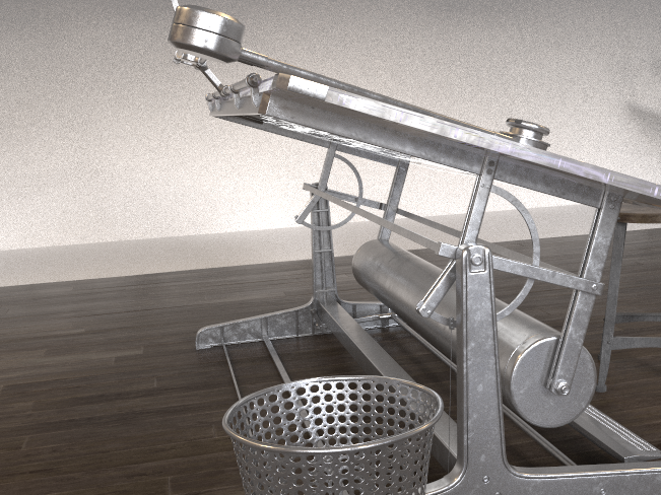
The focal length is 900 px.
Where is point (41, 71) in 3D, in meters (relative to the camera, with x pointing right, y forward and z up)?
(-1.97, 6.28, 1.21)

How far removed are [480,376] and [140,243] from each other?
4864 mm

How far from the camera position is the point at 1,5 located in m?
6.17

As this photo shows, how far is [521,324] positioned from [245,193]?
4.83 meters

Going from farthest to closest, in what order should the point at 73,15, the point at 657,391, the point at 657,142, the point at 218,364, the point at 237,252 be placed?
the point at 657,142
the point at 73,15
the point at 237,252
the point at 218,364
the point at 657,391

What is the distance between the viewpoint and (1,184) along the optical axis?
20.8ft

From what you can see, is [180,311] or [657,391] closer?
[657,391]

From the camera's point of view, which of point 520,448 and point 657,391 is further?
point 657,391

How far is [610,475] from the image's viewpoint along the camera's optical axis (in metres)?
1.81

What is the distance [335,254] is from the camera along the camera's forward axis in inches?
212

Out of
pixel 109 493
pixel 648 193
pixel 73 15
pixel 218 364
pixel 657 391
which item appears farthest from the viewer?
pixel 73 15

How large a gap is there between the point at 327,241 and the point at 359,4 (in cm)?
365

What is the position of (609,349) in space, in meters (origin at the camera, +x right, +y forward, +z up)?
(0.81, 2.57, -0.30)

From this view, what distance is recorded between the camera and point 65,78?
6.31 metres

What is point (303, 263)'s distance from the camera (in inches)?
200

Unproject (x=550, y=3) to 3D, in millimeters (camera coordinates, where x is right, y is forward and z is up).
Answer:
(1726, 6881, 1915)

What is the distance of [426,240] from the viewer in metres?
1.80

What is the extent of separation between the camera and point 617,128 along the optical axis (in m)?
7.13

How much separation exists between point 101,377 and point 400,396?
5.74ft

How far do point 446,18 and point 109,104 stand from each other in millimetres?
2556

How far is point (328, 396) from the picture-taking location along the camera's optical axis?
2.72 metres

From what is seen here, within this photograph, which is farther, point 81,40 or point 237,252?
point 81,40

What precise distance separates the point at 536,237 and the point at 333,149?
161cm
